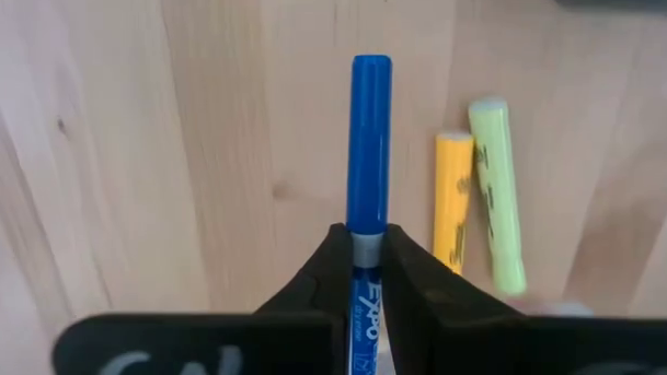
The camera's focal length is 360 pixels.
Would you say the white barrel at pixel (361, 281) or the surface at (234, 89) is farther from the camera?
the surface at (234, 89)
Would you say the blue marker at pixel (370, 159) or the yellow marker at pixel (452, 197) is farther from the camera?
the yellow marker
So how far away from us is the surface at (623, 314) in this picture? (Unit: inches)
10 inches
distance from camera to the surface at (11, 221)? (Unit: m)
0.19 meters
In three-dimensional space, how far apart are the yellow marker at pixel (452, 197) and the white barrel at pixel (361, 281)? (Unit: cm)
11 centimeters
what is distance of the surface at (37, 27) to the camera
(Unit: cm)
17 centimeters
